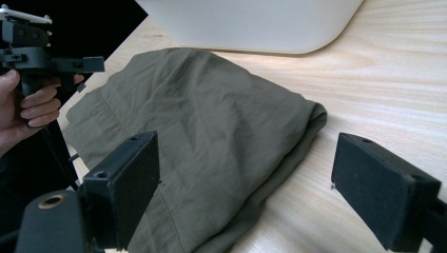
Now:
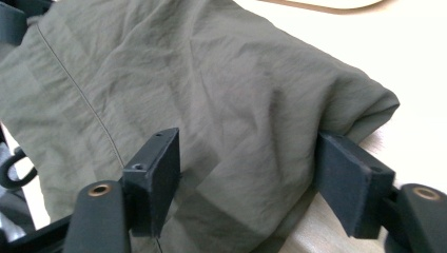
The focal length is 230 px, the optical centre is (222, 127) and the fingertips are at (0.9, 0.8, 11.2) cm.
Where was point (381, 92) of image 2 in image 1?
[312, 105]
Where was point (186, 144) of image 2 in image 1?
[191, 160]
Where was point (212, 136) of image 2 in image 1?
[209, 153]
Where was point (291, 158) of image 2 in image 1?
[251, 160]
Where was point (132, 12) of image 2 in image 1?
[157, 76]
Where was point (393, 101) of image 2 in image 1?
[322, 110]
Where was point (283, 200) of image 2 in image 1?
[245, 187]
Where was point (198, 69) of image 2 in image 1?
[200, 109]
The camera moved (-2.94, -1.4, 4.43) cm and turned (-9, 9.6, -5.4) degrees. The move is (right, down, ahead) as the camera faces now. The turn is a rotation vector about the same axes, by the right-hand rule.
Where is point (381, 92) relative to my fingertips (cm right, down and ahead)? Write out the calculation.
Match in image 1: (312, 105)
Lens distortion: small
Corrected for the turn = (312, 105) rotated by (9, -9.6, 5.4) degrees = (275, 76)
Parallax in x = 275 − 381 = -106 px
Pixels from centre = 275 − 222 = 53 px
Depth = (focal length × move right − pixels from centre × move ahead) / parallax = (230 × (-2.94) − 53 × 4.43) / (-106) = (-676.2 − 234.79) / (-106) = -910.99 / (-106) = 8.6 cm
Right of the camera = (x − centre x) × depth / focal length = (381 − 222) × 8.6 / 230 = 5.9 cm
Down from the camera = (y − centre y) × depth / focal length = (92 − 127) × 8.6 / 230 = -1.3 cm
Offset = (right, down, depth) − fingertips = (5.9, -1.3, 8.6) − (0.9, 0.8, 11.2) = (5.0, -2.1, -2.6) cm
Would the fingertips close on that exact spot? no
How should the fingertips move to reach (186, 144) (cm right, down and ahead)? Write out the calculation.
Match in image 1: (191, 160)
Lens distortion: small
Corrected for the turn = (191, 160) rotated by (9, -9.6, 5.4) degrees = (150, 119)
Parallax in x = 150 − 186 = -36 px
Pixels from centre = 150 − 222 = -72 px
Depth = (focal length × move right − pixels from centre × move ahead) / parallax = (230 × (-2.94) − (-72) × 4.43) / (-36) = (-676.2 − (-318.96)) / (-36) = -357.24 / (-36) = 9.9 cm
Right of the camera = (x − centre x) × depth / focal length = (186 − 222) × 9.9 / 230 = -1.5 cm
Down from the camera = (y − centre y) × depth / focal length = (144 − 127) × 9.9 / 230 = 0.7 cm
Offset = (right, down, depth) − fingertips = (-1.5, 0.7, 9.9) − (0.9, 0.8, 11.2) = (-2.4, -0.1, -1.3) cm
Would the fingertips close on that exact spot? maybe
